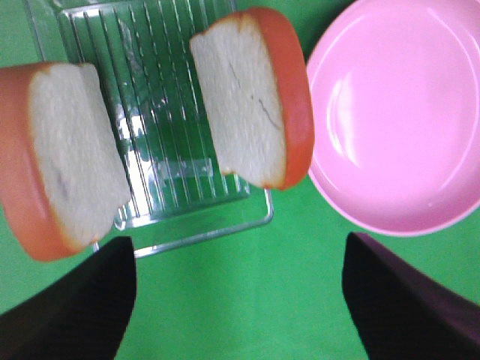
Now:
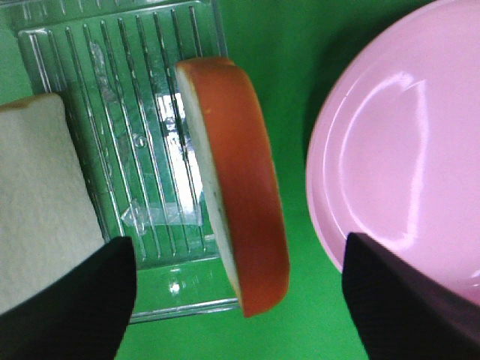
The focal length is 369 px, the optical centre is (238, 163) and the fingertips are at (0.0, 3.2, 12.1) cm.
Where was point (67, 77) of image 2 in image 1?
[100, 51]
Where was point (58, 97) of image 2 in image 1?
[94, 66]
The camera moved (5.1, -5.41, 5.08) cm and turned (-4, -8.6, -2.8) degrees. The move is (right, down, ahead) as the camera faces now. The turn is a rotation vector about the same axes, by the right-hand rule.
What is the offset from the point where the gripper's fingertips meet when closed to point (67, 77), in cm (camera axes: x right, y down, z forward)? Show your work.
In image 1: (100, 51)
Lens distortion: small
Corrected for the turn = (100, 51) rotated by (4, 8.6, 2.8) degrees = (164, 22)
Shift in x = 164 - 67 = 97 px
Pixels from centre = 164 - 238 = -74 px
Depth = (focal length × move right - pixels from centre × move ahead) / shift = (369 × 5.1 - (-74) × 5.08) / 97 = (1881.9 - (-375.92)) / 97 = 2257.82 / 97 = 23.3 cm
Right of the camera = (x - centre x) × depth / focal length = (67 - 238) × 23.3 / 369 = -10.8 cm
Down from the camera = (y - centre y) × depth / focal length = (77 - 163) × 23.3 / 369 = -5.4 cm
From the fingertips = (right, down, depth) - fingertips = (-10.8, -5.4, 23.3) - (0.0, 3.2, 12.1) = (-10.8, -8.6, 11.2) cm
Between the fingers? no
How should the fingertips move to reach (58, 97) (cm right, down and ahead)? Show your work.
In image 1: (94, 66)
Lens distortion: small
Corrected for the turn = (94, 66) rotated by (4, 8.6, 2.8) degrees = (158, 37)
Shift in x = 158 - 58 = 100 px
Pixels from centre = 158 - 238 = -80 px
Depth = (focal length × move right - pixels from centre × move ahead) / shift = (369 × 5.1 - (-80) × 5.08) / 100 = (1881.9 - (-406.4)) / 100 = 2288.3 / 100 = 22.9 cm
Right of the camera ≈ -11.0 cm
Down from the camera ≈ -4.1 cm
From the fingertips = (right, down, depth) - fingertips = (-11.0, -4.1, 22.9) - (0.0, 3.2, 12.1) = (-11.0, -7.3, 10.8) cm
Between the fingers? no
